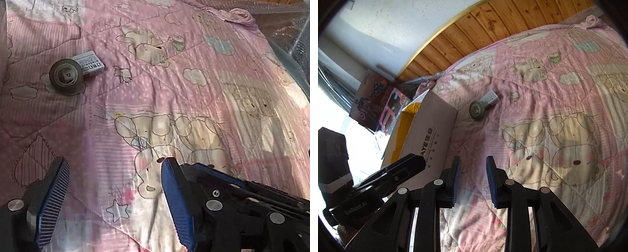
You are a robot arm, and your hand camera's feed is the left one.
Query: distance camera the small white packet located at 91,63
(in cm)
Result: 32.5 cm or so.
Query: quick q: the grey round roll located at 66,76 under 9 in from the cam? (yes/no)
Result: No.
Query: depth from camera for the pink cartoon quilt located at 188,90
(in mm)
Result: Depth: 406 mm.
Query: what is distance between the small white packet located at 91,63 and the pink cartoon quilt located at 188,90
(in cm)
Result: That's roughly 18.1 cm.
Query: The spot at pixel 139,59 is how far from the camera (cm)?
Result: 39.5 cm or so.
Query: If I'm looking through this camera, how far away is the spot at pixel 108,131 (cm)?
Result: Approximately 29.6 cm.
